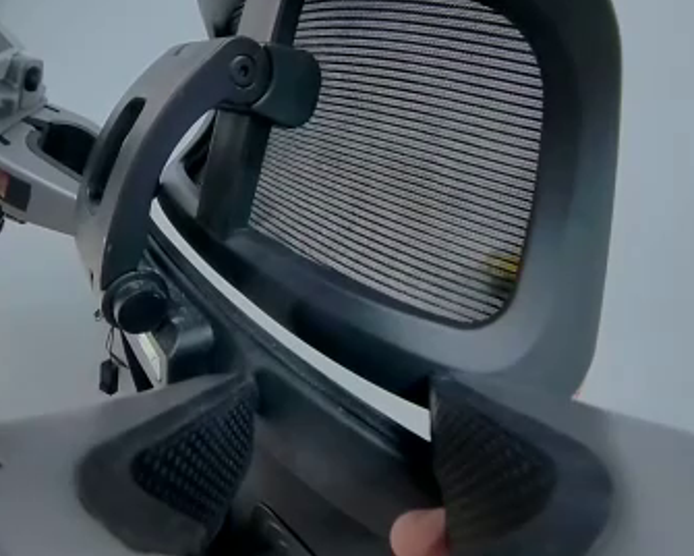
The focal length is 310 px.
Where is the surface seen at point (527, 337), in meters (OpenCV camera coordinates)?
(0.058, 0.021, 0.095)

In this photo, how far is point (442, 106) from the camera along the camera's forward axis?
9.2cm

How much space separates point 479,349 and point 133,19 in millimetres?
820

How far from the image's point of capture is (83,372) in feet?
2.430

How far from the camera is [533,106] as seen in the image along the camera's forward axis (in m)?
0.084

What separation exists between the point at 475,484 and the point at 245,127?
131 millimetres

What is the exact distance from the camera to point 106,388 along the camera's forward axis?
781 mm

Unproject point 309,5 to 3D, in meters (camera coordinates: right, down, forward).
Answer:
(-0.014, -0.103, 0.092)

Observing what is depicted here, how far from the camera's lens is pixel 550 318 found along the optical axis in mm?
95

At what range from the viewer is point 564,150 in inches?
3.24

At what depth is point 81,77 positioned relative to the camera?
43.6 centimetres

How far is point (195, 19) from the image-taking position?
538 mm

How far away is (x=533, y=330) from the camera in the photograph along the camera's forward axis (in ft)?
0.312

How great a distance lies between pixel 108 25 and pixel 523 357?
0.825 meters

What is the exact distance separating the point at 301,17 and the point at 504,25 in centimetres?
7.6

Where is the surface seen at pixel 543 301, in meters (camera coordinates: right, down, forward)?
(0.064, 0.009, 0.094)
